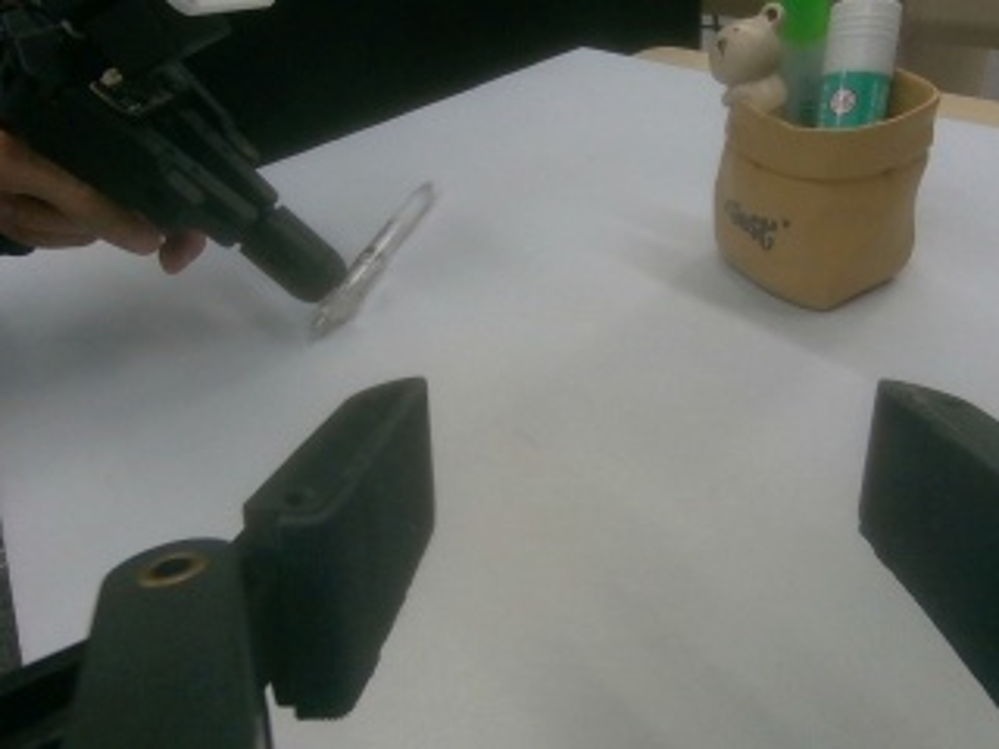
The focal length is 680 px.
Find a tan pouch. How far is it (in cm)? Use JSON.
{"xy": [813, 185], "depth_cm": 24.6}
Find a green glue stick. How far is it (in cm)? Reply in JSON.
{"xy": [810, 42], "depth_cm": 26.2}
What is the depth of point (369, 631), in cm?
7.5
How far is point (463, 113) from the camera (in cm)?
51.1
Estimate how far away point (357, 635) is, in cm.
7.2
